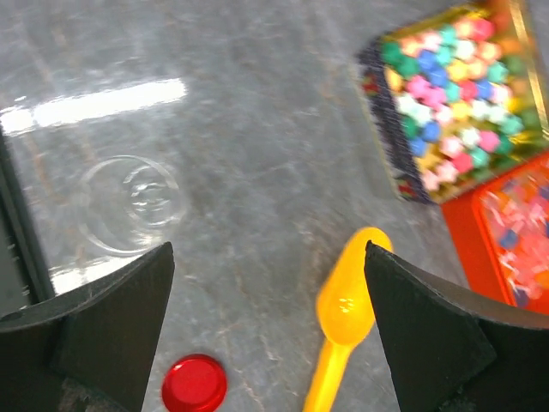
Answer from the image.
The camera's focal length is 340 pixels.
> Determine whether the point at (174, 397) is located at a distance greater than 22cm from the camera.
yes
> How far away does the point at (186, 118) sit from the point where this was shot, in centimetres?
32
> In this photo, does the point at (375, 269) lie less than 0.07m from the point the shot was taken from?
no
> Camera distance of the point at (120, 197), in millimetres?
314
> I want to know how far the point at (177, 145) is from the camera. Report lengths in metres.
0.32
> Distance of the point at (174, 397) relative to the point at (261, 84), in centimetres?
33
